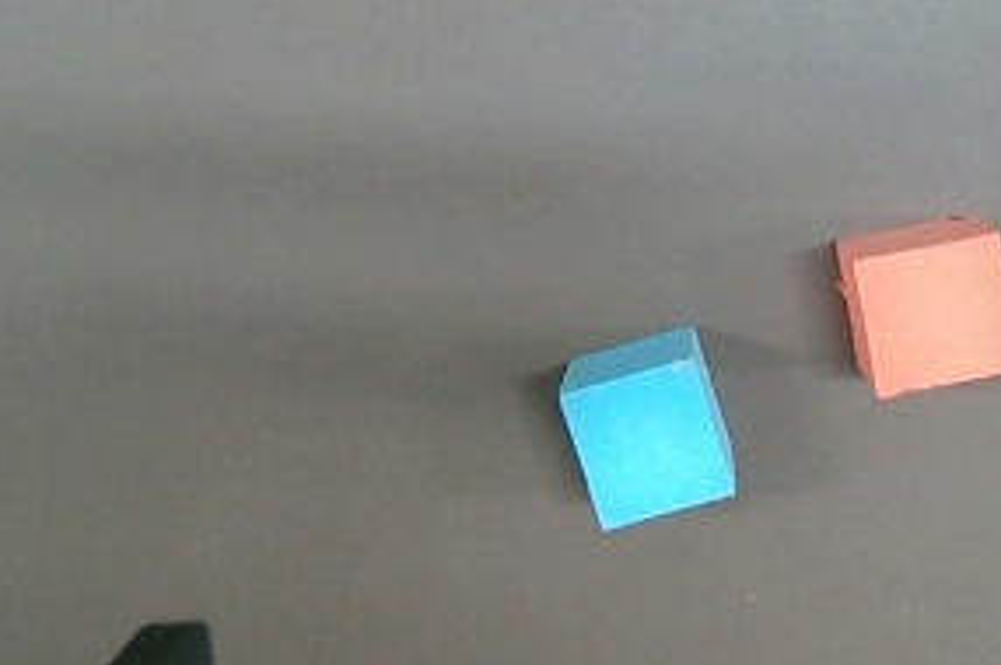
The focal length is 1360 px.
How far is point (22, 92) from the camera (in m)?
0.597
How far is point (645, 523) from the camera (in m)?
0.620
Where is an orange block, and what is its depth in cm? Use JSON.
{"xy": [929, 302], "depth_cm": 55.3}
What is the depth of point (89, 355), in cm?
60.9
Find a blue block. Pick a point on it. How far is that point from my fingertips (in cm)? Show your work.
Where the fingertips would meet: pixel (618, 635), depth ~ 16.4 cm
Blue block: pixel (649, 432), depth ~ 55.9 cm
Ahead = object depth - fingertip depth = 55.9 - 16.4 = 39.5 cm
Right of the fingertips ~ -1.3 cm
Down from the fingertips ~ 6.0 cm
Total distance = sqrt(ahead**2 + right**2 + down**2) = sqrt(39.5**2 + (-1.3)**2 + 6.0**2) = 40.0 cm
